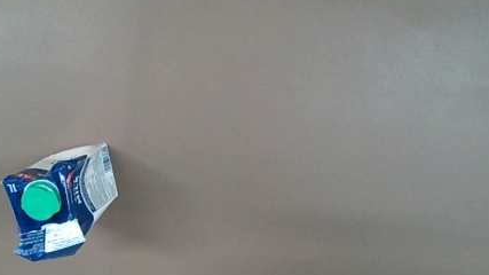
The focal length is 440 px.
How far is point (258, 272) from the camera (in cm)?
59.0
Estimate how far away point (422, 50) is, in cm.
56.0
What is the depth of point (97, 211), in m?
0.49
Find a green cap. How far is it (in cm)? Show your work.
Location: (41, 195)
Edges: (21, 200), (61, 200)
Apparent size = 61 - 21 = 40 px
Actual size: about 3.5 cm
Distance = focal length * actual size / apparent size = 440 * 3.5 / 40 = 38.5 cm
